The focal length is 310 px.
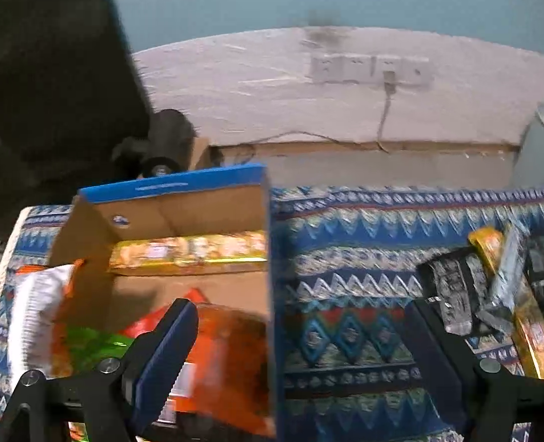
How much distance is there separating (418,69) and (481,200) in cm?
56.0

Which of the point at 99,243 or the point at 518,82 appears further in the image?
the point at 518,82

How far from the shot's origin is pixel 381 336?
0.268m

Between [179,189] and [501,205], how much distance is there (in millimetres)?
401

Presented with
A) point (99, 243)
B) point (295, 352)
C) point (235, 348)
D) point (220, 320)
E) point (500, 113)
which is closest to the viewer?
point (235, 348)

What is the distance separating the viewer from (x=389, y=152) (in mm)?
937

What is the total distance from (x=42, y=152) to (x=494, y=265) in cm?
76.2

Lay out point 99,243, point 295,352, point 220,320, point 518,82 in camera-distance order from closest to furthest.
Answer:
point 220,320
point 295,352
point 99,243
point 518,82

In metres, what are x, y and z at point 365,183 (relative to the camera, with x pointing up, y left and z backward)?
(0.114, -0.278, -0.886)

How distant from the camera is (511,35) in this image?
1.789 ft

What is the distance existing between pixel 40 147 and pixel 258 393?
602mm

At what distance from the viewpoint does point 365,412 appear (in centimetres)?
22.2

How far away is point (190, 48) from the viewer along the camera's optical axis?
0.722 meters

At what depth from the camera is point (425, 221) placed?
1.108 feet

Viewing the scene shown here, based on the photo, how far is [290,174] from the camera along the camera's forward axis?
3.087 feet

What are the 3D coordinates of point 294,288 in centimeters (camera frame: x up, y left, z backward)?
(-7.1, -2.3, -31.8)

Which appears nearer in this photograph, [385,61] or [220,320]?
[220,320]

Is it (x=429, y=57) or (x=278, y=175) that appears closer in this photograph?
(x=429, y=57)

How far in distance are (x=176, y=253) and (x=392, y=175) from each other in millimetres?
749

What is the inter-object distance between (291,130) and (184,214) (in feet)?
2.228

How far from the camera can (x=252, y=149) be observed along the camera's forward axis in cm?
100.2

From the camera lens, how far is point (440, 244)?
1.065 ft

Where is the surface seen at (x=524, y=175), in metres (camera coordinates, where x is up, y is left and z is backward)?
(0.148, -0.804, -0.732)
